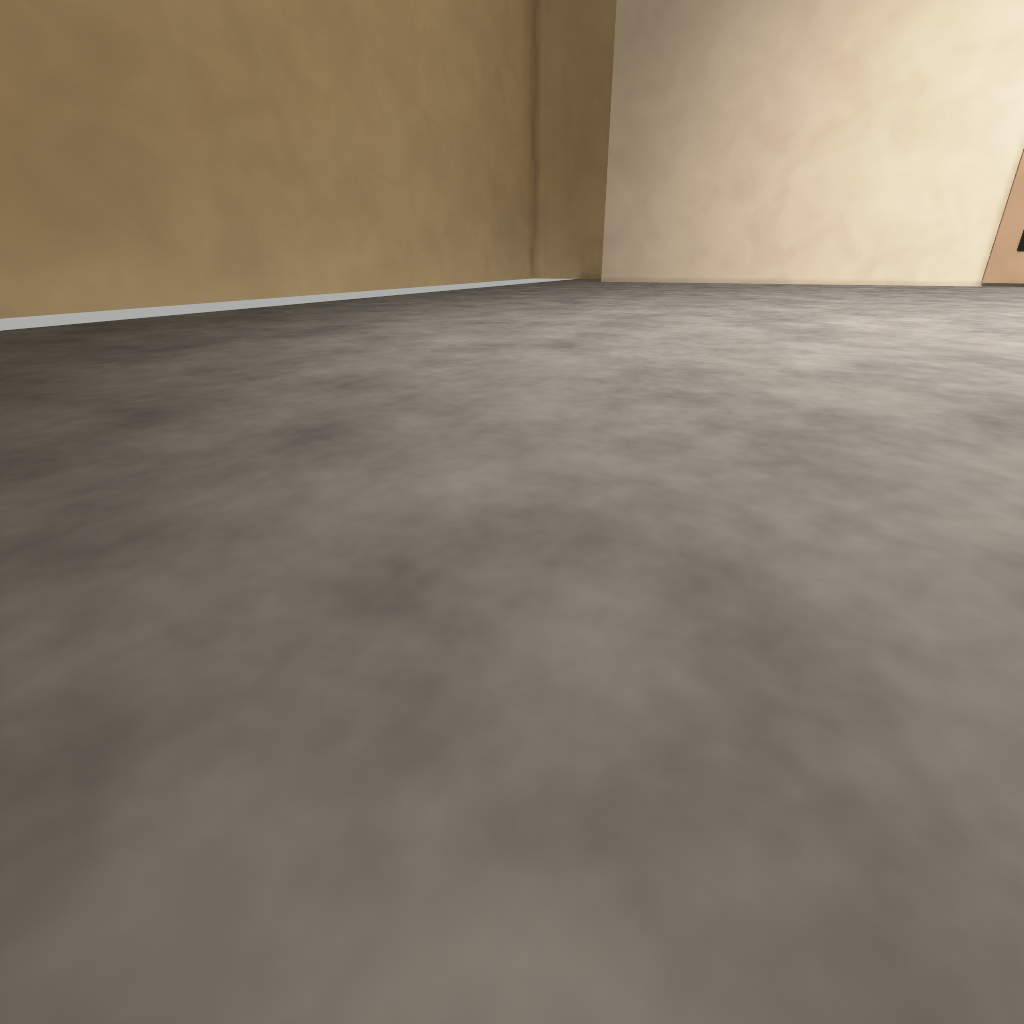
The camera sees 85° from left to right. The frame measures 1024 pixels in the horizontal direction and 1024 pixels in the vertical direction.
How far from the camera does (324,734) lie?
10.26 inches

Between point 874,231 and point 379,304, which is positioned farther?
point 874,231

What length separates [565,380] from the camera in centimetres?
100.8

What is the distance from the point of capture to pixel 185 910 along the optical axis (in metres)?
0.191

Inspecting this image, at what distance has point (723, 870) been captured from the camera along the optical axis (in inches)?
7.94

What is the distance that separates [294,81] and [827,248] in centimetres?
377.8

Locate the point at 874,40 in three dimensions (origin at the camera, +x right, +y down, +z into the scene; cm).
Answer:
(239.2, -311.2, 367.1)

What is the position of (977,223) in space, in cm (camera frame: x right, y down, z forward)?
(314.9, -195.2, 376.3)

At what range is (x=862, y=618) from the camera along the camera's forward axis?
0.341m

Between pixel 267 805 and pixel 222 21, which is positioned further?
pixel 222 21

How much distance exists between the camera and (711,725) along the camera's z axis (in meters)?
0.264

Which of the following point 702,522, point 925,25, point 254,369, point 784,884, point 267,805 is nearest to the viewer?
point 784,884

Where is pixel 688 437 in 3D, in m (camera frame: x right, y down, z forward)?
(0.217, -0.092, 0.685)

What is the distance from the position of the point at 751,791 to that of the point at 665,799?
3.7cm

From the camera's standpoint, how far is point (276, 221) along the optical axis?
3.161m

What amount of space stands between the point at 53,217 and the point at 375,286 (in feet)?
6.387

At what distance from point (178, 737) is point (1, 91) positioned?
3005 mm

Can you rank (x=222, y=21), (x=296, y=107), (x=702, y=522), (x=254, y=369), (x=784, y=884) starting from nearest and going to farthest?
(x=784, y=884) < (x=702, y=522) < (x=254, y=369) < (x=222, y=21) < (x=296, y=107)

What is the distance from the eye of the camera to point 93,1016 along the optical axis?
0.164 metres

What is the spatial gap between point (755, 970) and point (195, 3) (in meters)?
3.800

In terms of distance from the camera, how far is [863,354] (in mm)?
1249

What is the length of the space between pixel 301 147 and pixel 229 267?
887 mm
